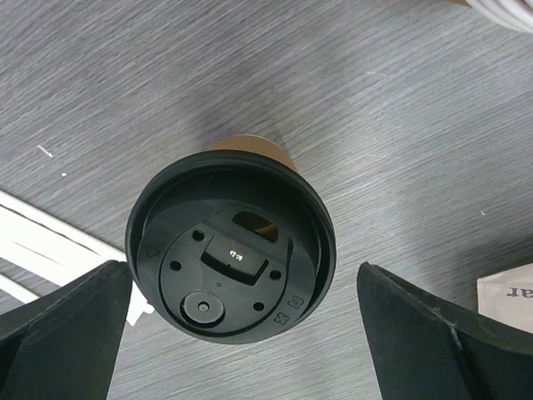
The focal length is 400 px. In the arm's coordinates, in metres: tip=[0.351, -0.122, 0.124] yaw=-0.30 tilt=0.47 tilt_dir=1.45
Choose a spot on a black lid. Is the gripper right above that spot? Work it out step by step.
Black lid: pixel (231, 245)
Where the gripper would land: (245, 261)
Offset right in the picture ≈ -0.005 m
Offset up in the picture ≈ 0.007 m
Picture right, in the arm's axes = (cos(yaw), sin(yaw)) = (cos(-0.30), sin(-0.30)) = (0.955, -0.296)
Picture up, in the arm's axes = (-sin(yaw), cos(yaw)) = (0.296, 0.955)
Move = offset right × picture right + offset up × picture up = -0.005 × (0.955, -0.296) + 0.007 × (0.296, 0.955) = (-0.003, 0.008) m
Goal = tip + move = (0.351, -0.122) + (-0.003, 0.008) = (0.348, -0.114) m
Length of the move = √((-0.003)² + 0.008²) = 0.009 m
Lined up (within 0.02 m)? 0.009 < 0.02, so yes
